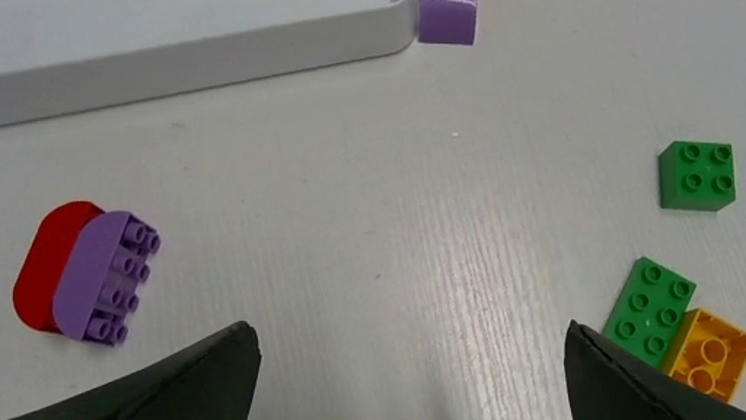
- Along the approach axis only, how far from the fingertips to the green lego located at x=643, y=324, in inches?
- 3.2 inches
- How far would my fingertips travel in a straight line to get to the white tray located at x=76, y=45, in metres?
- 0.295 metres
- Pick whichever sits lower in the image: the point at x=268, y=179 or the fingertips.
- the fingertips
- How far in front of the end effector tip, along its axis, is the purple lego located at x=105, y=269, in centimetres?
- 8.5 centimetres
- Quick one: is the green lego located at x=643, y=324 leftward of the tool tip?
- no
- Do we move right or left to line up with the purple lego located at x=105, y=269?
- left
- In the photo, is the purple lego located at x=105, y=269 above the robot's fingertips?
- yes
